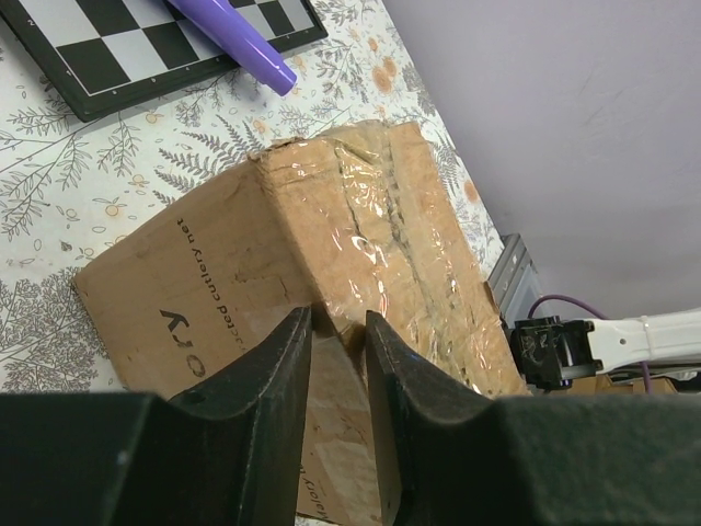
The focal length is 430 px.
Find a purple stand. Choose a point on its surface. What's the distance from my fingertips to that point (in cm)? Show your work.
Where the fingertips would meet: pixel (338, 319), depth ~ 14.9 cm
Purple stand: pixel (215, 16), depth ~ 35.1 cm
Forward = object depth - fingertip depth = 35.1 - 14.9 = 20.2 cm
Right of the fingertips ~ -10.3 cm
Down from the fingertips ~ -22.4 cm
Distance = sqrt(forward**2 + right**2 + down**2) = sqrt(20.2**2 + (-10.3)**2 + (-22.4)**2) = 31.9 cm
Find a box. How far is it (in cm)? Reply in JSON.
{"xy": [336, 221], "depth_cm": 15.8}
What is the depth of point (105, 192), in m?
0.308
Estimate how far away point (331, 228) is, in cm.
15.5
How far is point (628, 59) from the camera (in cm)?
57.1
